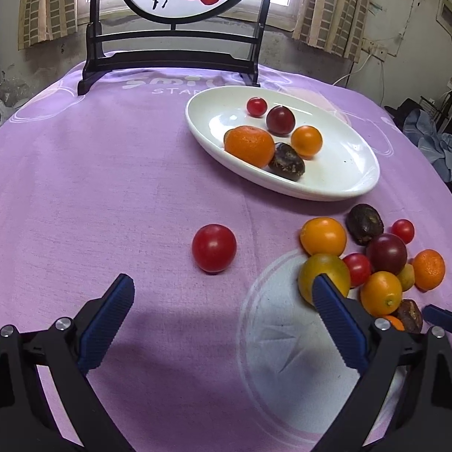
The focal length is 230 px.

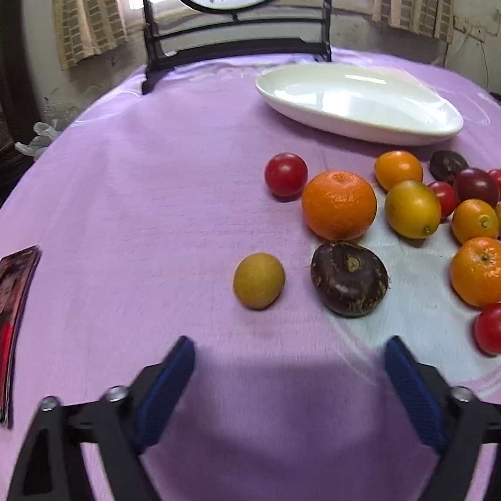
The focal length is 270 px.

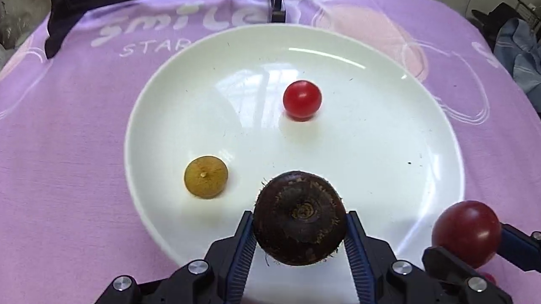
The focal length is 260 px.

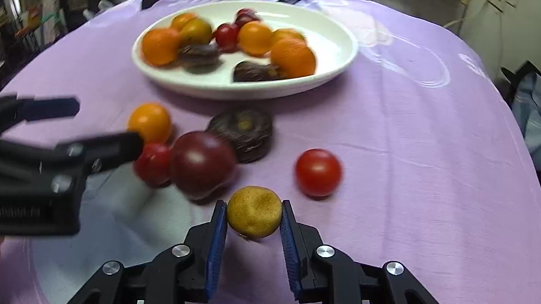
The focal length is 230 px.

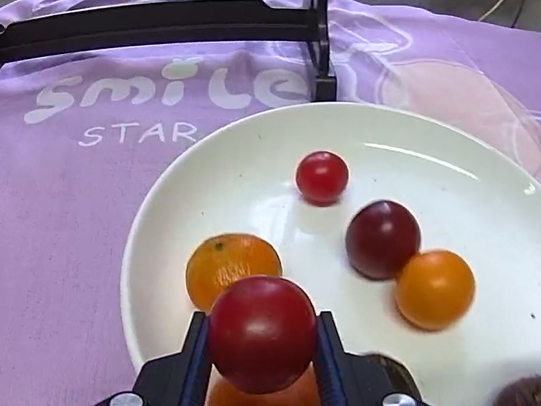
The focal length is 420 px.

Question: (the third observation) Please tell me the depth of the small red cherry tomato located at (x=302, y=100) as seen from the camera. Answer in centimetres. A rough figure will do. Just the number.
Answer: 19

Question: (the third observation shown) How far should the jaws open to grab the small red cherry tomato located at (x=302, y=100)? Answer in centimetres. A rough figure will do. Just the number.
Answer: 3

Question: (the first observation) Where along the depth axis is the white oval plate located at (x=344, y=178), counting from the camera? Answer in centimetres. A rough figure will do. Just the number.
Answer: 25

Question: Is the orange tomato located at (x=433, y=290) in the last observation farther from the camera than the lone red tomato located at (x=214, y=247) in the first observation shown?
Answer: Yes.

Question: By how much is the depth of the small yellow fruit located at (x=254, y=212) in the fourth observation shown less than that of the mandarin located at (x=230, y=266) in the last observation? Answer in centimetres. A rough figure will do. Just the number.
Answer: 7

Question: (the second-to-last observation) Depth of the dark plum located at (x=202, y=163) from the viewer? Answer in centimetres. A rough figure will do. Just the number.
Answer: 12

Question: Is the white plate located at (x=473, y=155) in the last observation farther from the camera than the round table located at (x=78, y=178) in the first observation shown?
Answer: Yes.

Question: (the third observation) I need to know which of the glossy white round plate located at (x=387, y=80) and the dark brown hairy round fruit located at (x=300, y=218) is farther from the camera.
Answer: glossy white round plate

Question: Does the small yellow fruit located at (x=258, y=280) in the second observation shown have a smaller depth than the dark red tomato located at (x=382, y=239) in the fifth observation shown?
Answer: Yes.

